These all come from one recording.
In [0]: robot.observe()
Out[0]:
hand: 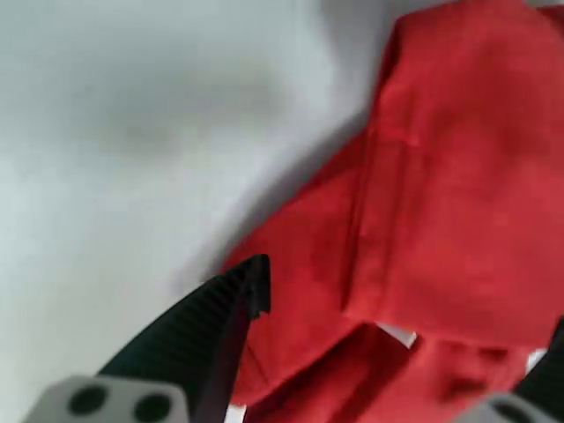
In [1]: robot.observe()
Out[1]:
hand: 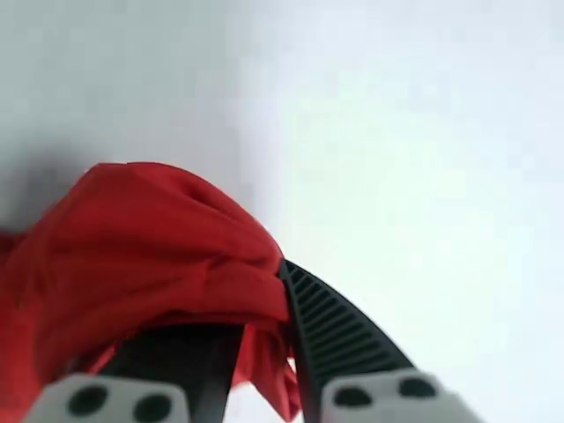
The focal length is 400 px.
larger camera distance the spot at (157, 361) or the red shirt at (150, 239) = The red shirt at (150, 239).
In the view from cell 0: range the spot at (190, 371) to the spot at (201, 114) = 11.6 cm.
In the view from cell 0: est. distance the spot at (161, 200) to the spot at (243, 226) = 4.0 cm.
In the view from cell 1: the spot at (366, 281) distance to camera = 24.0 cm.
